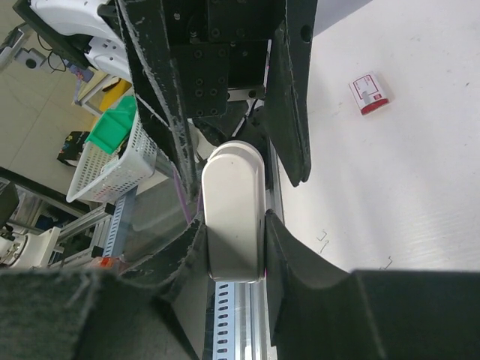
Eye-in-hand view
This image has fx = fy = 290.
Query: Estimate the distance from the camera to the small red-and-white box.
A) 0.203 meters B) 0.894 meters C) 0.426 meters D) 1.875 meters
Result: C)
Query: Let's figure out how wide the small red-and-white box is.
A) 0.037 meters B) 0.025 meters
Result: A)
